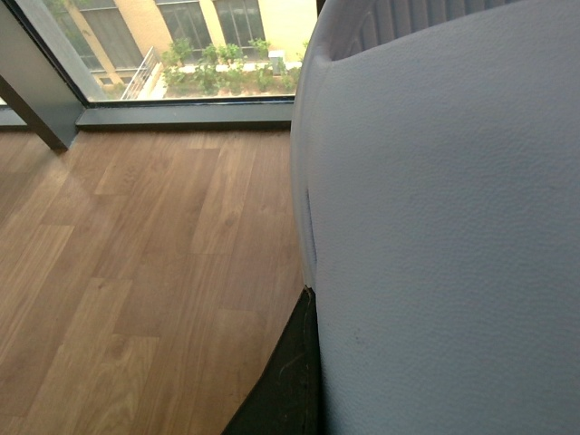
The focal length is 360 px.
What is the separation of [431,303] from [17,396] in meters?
0.884

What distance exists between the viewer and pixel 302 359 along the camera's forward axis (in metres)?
0.068

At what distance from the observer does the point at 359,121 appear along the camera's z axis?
71mm

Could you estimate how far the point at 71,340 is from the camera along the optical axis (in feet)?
2.407

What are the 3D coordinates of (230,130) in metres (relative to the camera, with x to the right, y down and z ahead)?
(-0.164, -0.254, 1.019)

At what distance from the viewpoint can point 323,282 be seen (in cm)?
7.9

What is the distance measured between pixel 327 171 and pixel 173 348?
0.705 meters

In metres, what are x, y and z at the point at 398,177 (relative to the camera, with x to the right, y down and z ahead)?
(0.020, -0.008, 0.066)

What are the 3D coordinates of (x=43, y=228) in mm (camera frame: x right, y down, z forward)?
(-622, 19, 911)

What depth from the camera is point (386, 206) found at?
6.7 centimetres

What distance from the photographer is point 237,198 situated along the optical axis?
2.885 feet

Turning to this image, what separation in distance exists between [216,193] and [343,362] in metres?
0.854

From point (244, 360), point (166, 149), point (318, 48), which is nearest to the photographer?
point (318, 48)

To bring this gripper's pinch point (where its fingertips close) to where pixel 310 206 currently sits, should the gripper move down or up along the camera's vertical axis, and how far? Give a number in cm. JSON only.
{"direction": "up", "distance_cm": 2.5}

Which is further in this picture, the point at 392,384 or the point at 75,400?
the point at 75,400

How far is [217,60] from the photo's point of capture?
946mm

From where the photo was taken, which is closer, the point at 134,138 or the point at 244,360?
the point at 244,360

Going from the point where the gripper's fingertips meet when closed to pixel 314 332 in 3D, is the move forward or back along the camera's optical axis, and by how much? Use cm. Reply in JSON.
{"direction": "back", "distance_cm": 2.8}

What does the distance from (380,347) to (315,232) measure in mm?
28

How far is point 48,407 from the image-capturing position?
0.664m

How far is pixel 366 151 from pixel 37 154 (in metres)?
1.269

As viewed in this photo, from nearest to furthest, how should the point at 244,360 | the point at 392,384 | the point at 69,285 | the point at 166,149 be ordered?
the point at 392,384 < the point at 244,360 < the point at 69,285 < the point at 166,149

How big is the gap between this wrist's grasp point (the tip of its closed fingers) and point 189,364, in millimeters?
651

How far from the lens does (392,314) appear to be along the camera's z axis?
65mm

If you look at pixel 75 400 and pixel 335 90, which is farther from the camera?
pixel 75 400

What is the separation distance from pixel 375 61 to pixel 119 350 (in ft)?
2.557

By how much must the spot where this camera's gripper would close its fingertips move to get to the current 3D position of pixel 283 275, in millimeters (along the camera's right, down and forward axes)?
(-20, 89, 646)
